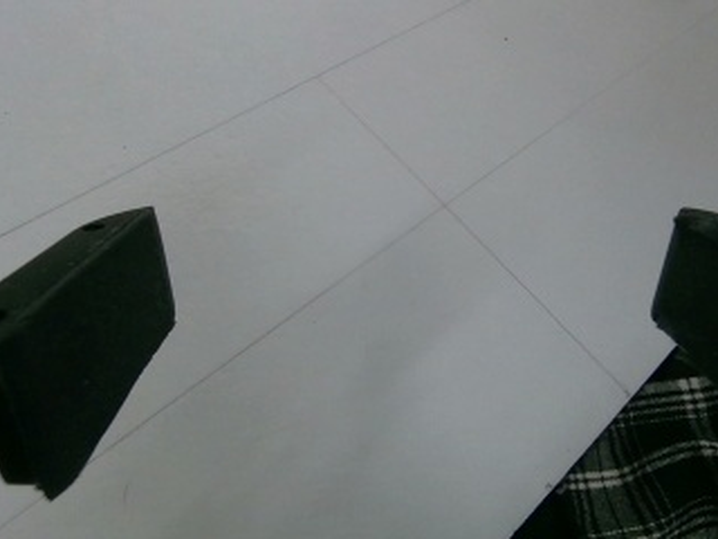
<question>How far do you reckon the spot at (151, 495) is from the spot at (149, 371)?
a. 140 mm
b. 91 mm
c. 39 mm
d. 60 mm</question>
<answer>c. 39 mm</answer>
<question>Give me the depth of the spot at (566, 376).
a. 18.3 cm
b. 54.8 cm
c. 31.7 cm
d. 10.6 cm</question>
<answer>a. 18.3 cm</answer>
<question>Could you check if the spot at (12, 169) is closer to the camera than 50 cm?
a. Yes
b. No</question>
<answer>a. Yes</answer>
